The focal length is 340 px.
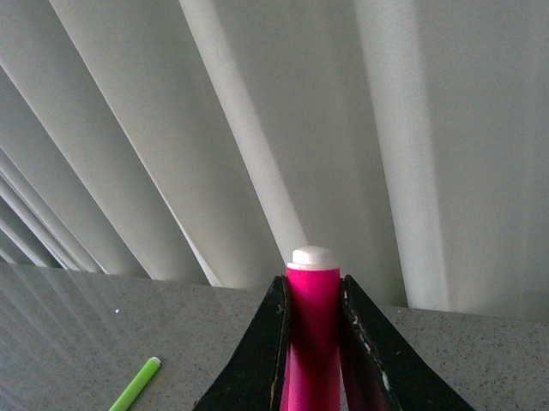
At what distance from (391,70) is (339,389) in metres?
0.206

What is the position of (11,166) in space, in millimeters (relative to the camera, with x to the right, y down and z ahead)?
(-423, -70, 544)

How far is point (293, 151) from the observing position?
1.100ft

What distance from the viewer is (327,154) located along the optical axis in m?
0.349

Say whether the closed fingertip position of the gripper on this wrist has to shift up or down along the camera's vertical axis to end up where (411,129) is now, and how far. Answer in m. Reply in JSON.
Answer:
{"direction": "up", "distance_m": 0.081}

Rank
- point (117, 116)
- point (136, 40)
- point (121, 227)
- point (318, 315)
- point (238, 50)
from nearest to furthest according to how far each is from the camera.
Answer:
point (318, 315), point (238, 50), point (136, 40), point (117, 116), point (121, 227)

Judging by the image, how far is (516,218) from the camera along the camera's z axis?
32.0 centimetres

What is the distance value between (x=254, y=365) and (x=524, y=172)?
1.074ft

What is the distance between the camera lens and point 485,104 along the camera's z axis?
0.828ft

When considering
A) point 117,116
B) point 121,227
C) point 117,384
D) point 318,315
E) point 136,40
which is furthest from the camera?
point 121,227

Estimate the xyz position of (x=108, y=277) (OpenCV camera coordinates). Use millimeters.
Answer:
(-346, 142, 708)

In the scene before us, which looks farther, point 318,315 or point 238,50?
point 238,50

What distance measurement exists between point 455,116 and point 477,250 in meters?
0.144

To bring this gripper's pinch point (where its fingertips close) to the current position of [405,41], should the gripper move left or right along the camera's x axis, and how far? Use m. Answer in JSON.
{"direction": "right", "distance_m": 0.075}

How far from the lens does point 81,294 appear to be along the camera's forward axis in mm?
685

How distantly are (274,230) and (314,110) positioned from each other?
0.142m

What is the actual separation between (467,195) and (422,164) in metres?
0.059

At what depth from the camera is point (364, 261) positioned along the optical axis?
0.431 metres

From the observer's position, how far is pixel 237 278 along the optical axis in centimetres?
52.1

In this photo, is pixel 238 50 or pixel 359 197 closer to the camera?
pixel 238 50

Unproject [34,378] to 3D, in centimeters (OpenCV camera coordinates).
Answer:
(-36.1, 25.4, 50.9)

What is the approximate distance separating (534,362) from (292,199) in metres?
0.258

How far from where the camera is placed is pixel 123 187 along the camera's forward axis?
0.476 meters

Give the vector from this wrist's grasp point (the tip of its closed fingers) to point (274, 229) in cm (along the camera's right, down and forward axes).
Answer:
(-0.9, 0.1, 29.2)

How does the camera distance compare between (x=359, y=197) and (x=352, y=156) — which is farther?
(x=359, y=197)

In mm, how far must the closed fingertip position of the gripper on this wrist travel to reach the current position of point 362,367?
34

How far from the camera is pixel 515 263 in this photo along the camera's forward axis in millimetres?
348
